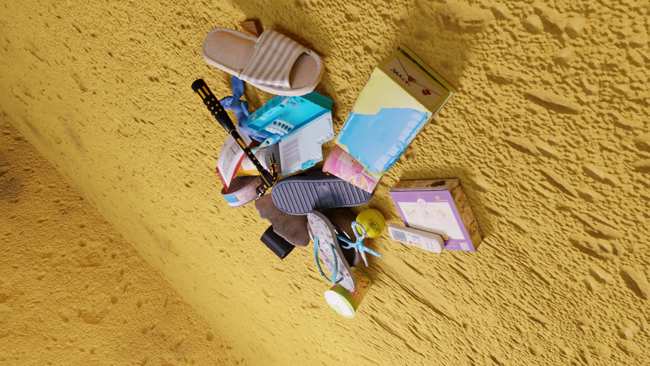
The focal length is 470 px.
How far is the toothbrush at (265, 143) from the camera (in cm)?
103.0
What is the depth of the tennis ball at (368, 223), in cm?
104.2
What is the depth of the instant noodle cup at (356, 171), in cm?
93.4
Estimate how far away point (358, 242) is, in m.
1.04
